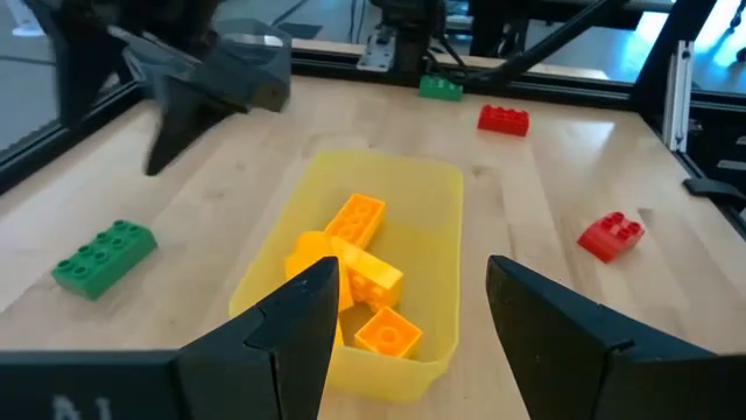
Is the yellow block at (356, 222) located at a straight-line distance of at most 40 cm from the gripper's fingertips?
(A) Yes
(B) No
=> (A)
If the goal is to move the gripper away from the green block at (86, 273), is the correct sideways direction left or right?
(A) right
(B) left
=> (A)
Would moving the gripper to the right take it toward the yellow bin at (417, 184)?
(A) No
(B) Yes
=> (B)
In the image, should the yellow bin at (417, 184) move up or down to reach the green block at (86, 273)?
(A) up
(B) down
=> (B)
